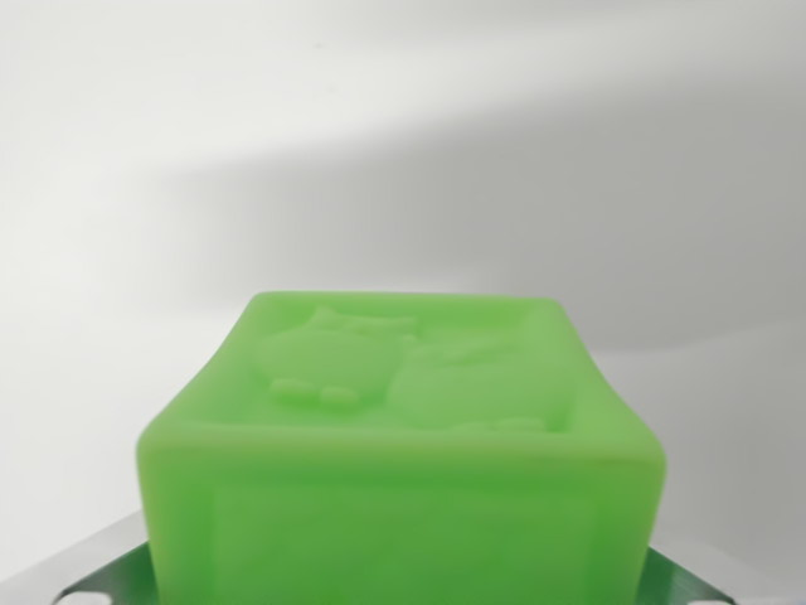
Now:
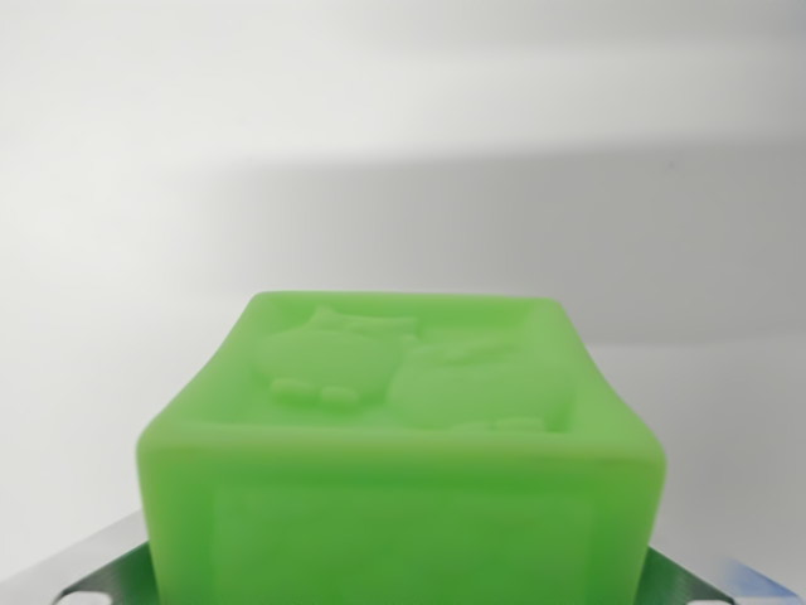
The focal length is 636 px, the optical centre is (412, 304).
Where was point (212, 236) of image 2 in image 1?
[298, 184]
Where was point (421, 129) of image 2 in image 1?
[521, 21]
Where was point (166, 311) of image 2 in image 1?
[257, 277]
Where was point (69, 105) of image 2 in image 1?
[126, 56]
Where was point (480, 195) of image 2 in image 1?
[597, 91]
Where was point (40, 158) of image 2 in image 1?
[101, 122]
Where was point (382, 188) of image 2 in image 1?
[482, 99]
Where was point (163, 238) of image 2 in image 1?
[244, 195]
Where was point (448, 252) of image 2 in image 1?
[566, 164]
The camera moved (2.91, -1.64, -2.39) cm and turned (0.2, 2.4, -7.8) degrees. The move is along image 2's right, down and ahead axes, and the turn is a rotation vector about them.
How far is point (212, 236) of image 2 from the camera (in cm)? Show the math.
Same point in image 1: (298, 184)
Lens distortion: small
Corrected for the turn = (298, 184) rotated by (-0.2, -2.4, 7.8) degrees = (288, 169)
Disparity in x = 288 - 212 = 76 px
Pixels from centre = 288 - 412 = -124 px
Depth = (focal length · move right - pixels from centre · move ahead) / disparity = (636 · 2.91 - (-124) · (-2.39)) / 76 = (1850.76 - 296.36) / 76 = 1554.4 / 76 = 20.5 cm
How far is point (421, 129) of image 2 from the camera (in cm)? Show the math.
Same point in image 1: (521, 21)
Lens distortion: small
Corrected for the turn = (521, 21) rotated by (-0.2, -2.4, 7.8) degrees = (530, 41)
Disparity in x = 530 - 421 = 109 px
Pixels from centre = 530 - 412 = 118 px
Depth = (focal length · move right - pixels from centre · move ahead) / disparity = (636 · 2.91 - 118 · (-2.39)) / 109 = (1850.76 - (-282.02)) / 109 = 2132.78 / 109 = 19.6 cm
